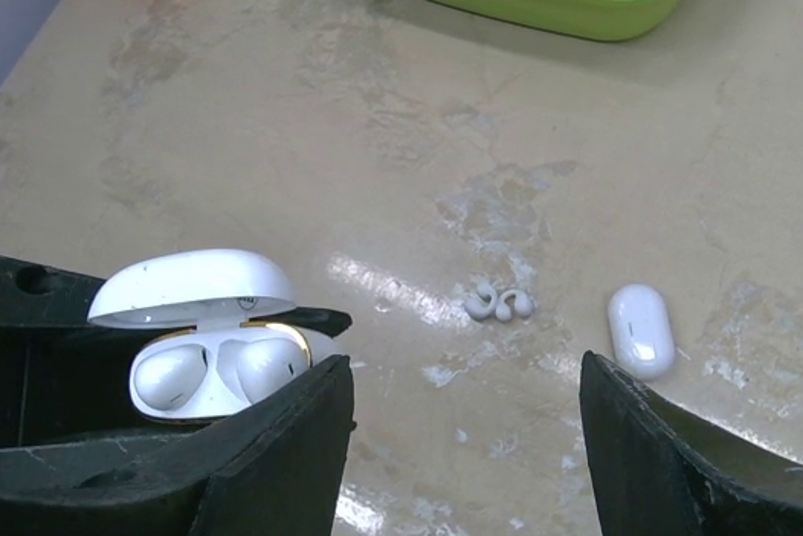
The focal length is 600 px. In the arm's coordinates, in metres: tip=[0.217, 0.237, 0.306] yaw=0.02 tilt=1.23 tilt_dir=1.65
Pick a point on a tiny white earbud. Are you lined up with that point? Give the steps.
Tiny white earbud: pixel (168, 377)
Where the gripper would land if lowered vertically: (540, 458)
Offset right in the image ~ -0.068 m
Offset up in the image ~ -0.004 m
Image right, in the arm's axes = (cos(yaw), sin(yaw)) = (cos(0.02), sin(0.02)) = (1.000, 0.020)
Image up, in the arm's axes = (-sin(yaw), cos(yaw)) = (-0.020, 1.000)
Move = offset right * image right + offset up * image up = -0.068 * (1.000, 0.020) + (-0.004) * (-0.020, 1.000) = (-0.068, -0.005) m
Goal = tip + move = (0.217, 0.237) + (-0.068, -0.005) = (0.149, 0.232) m
Length of the move = sqrt((-0.068)**2 + (-0.005)**2) = 0.068 m
Lined up (within 0.02 m)? 0.068 >= 0.02, so no
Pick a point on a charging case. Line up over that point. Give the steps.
Charging case: pixel (216, 297)
Where the gripper would land if lowered vertically: (540, 458)
Offset right in the image ~ -0.051 m
Offset up in the image ~ 0.012 m
Image right, in the arm's axes = (cos(yaw), sin(yaw)) = (cos(0.02), sin(0.02)) = (1.000, 0.020)
Image up, in the arm's axes = (-sin(yaw), cos(yaw)) = (-0.020, 1.000)
Move = offset right * image right + offset up * image up = -0.051 * (1.000, 0.020) + 0.012 * (-0.020, 1.000) = (-0.051, 0.011) m
Goal = tip + move = (0.217, 0.237) + (-0.051, 0.011) = (0.166, 0.248) m
Length of the move = sqrt((-0.051)**2 + 0.011**2) = 0.052 m
Lined up before moving (within 0.02 m)? 0.052 >= 0.02, so no
